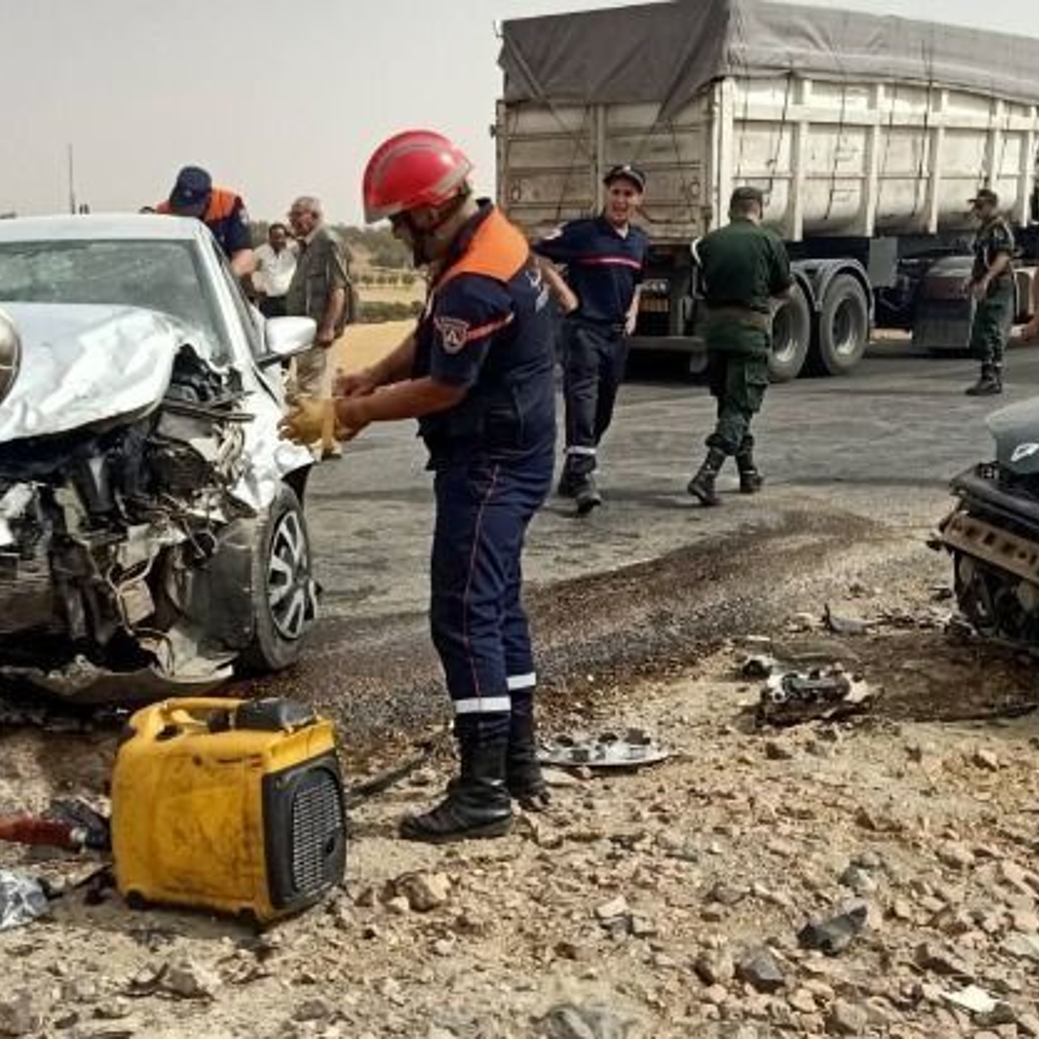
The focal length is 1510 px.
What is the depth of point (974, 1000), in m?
3.172
